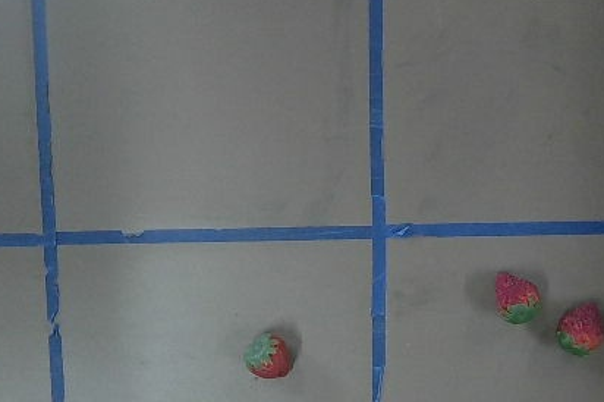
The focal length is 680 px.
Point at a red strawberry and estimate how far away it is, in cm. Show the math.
Position in the image: (579, 333)
Opposite edges: (559, 340), (603, 322)
Size in the image = sqrt((603 - 559)^2 + (340 - 322)^2) = 48 px
True size ≈ 3.2 cm
Depth = focal length * true size / size in the image = 680 * 3.2 / 48 = 45.3 cm
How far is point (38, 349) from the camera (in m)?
0.508
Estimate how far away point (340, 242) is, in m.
0.495
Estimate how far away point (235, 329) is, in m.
0.504
